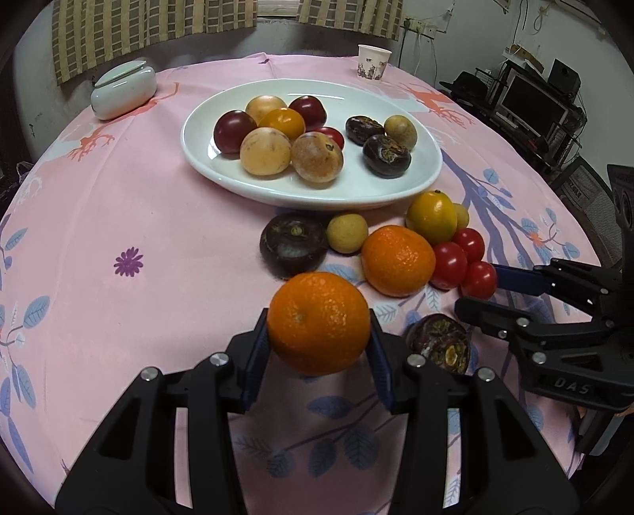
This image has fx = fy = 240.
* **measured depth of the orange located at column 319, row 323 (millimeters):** 90
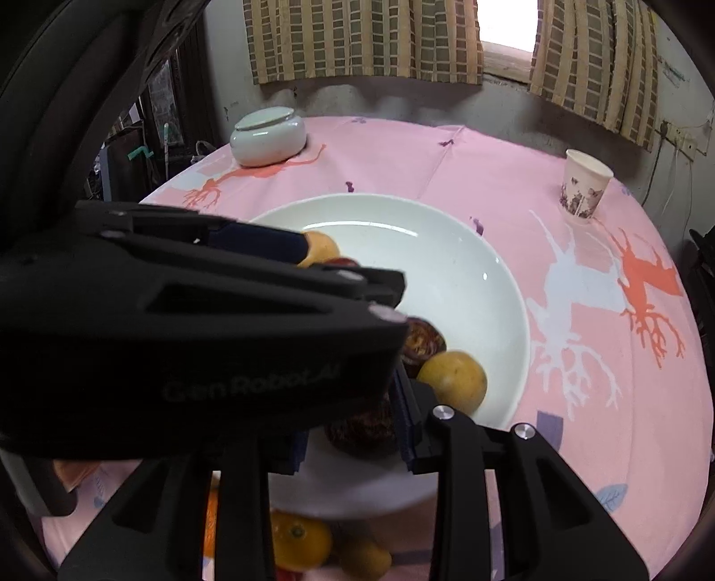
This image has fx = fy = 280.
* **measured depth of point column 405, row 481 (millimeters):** 111
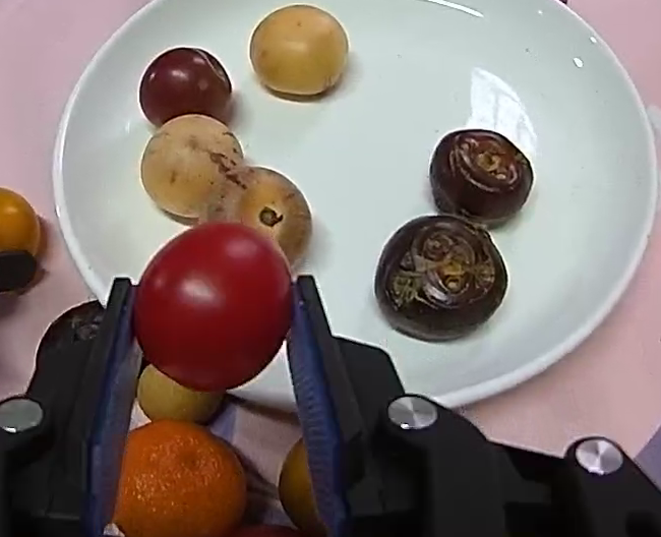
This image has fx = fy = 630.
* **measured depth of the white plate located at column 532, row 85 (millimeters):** 285
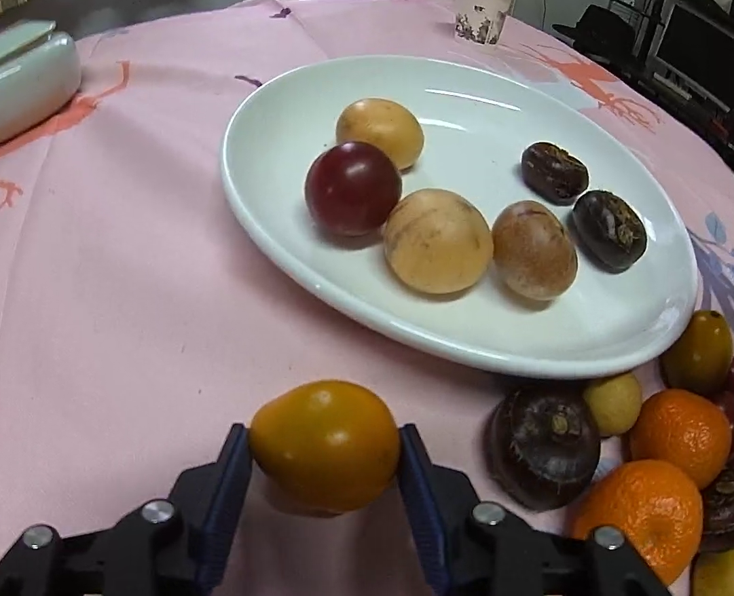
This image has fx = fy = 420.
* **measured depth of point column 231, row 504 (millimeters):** 83
